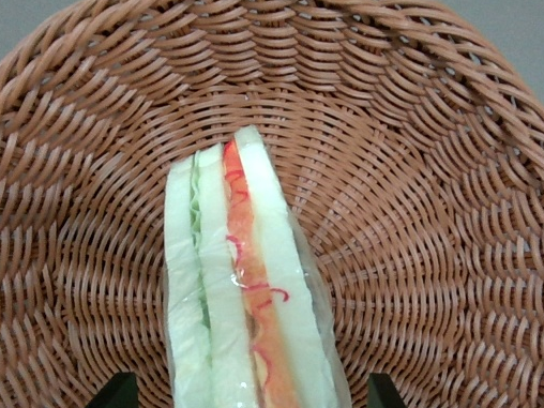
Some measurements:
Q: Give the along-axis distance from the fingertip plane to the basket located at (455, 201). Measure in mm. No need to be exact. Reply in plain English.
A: The basket located at (455, 201): 60 mm.
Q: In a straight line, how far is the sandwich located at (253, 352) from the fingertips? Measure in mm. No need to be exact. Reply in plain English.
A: Around 43 mm, I'd say.
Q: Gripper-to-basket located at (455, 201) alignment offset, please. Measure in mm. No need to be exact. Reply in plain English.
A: Shift it 99 mm to the right and 68 mm up.
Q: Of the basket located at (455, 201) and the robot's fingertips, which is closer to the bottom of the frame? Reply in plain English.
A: The robot's fingertips are nearer the bottom of the frame than the basket located at (455, 201).
